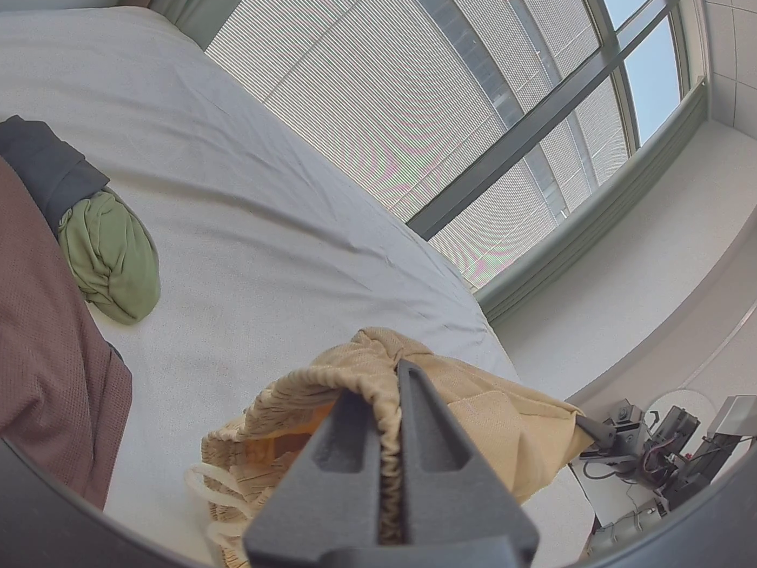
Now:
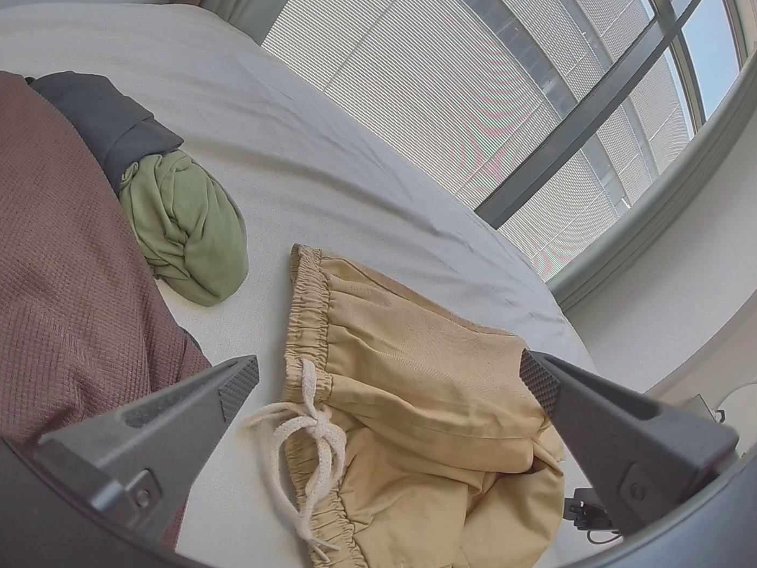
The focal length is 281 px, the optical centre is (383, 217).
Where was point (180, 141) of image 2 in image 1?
[106, 181]
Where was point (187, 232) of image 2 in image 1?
[110, 267]
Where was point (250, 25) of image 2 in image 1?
[197, 27]
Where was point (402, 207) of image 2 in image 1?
[319, 227]
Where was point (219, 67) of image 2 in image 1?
[155, 84]
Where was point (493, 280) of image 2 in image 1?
[409, 294]
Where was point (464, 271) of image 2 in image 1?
[377, 287]
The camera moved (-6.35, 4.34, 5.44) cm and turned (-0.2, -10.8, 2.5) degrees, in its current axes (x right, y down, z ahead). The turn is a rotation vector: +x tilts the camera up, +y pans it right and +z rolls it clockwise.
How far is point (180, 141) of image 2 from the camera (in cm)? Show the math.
In image 1: (106, 181)
Lens distortion: too large to triangulate
Depth by eye ≈ 22.3 cm
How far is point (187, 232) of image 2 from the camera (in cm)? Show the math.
In image 1: (110, 267)
Lens distortion: too large to triangulate
Depth by eye ≈ 17.7 cm
